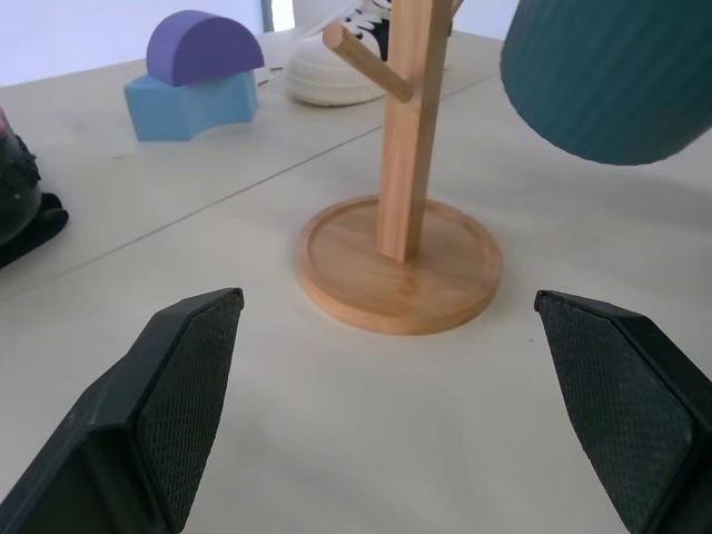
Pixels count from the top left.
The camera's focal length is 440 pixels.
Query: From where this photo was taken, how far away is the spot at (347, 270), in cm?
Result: 25.5 centimeters
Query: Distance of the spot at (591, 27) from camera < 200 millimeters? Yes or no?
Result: yes
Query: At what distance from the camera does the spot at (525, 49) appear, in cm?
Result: 14.5 centimeters
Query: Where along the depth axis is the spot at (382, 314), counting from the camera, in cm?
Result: 23.0 centimeters
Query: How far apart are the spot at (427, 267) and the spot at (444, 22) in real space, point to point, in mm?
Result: 127 millimeters
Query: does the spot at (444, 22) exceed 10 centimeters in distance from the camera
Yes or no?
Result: yes
